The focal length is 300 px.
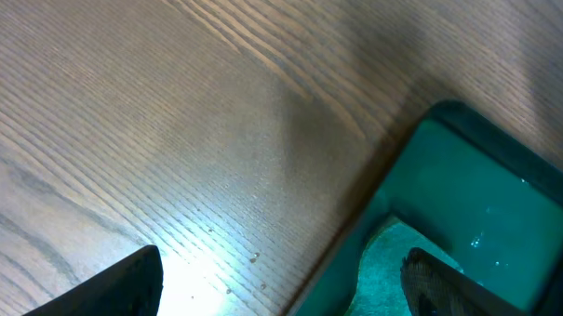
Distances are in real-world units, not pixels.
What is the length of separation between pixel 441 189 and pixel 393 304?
10.7 centimetres

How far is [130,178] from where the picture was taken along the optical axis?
10.25 inches

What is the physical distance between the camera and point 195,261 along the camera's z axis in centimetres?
25.7

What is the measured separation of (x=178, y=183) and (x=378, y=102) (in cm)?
19.1

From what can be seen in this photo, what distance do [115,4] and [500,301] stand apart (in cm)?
33.3

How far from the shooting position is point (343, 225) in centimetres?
26.4

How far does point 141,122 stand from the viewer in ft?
0.867

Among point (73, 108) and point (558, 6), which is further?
point (558, 6)

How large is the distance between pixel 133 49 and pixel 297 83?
149 mm

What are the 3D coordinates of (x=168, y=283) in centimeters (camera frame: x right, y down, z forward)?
(-9.5, 10.6, 25.5)

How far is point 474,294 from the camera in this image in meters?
0.065

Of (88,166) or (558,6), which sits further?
(558,6)

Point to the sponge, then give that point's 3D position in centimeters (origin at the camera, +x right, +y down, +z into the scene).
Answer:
[383, 277], at (8.0, 9.3, 23.5)

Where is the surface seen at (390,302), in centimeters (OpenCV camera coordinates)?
(8.4, 11.2, 23.3)

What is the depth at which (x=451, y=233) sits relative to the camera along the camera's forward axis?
26.4 cm

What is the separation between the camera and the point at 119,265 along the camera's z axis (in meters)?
0.077

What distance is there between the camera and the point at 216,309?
25.5 centimetres
